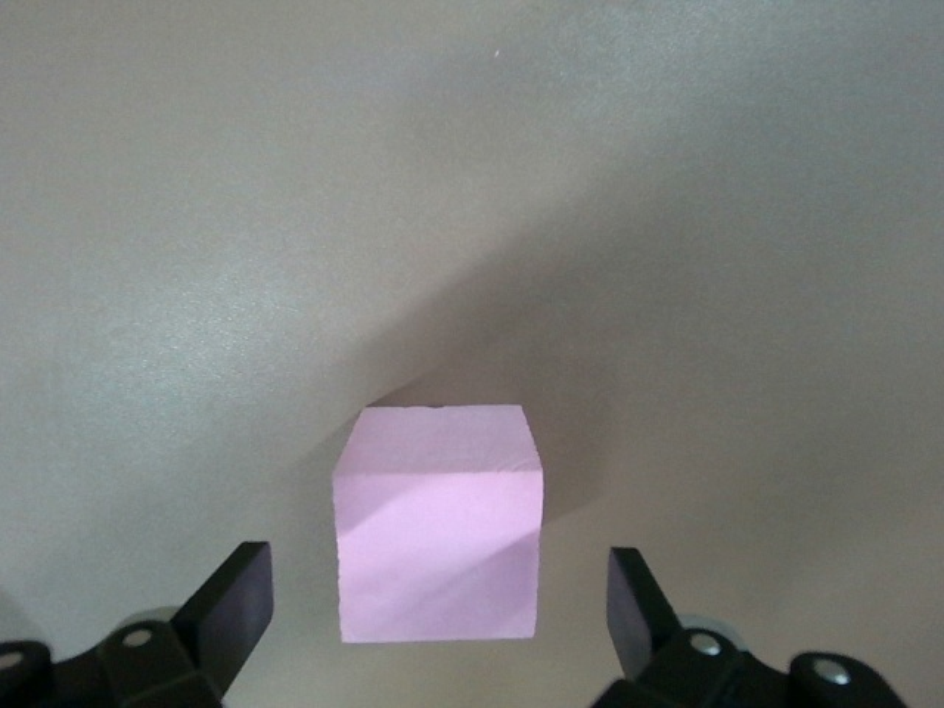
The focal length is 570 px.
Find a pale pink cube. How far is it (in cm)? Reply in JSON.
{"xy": [437, 519], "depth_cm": 17.3}
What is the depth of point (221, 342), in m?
0.215
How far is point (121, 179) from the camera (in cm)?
19.9
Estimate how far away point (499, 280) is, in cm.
21.4
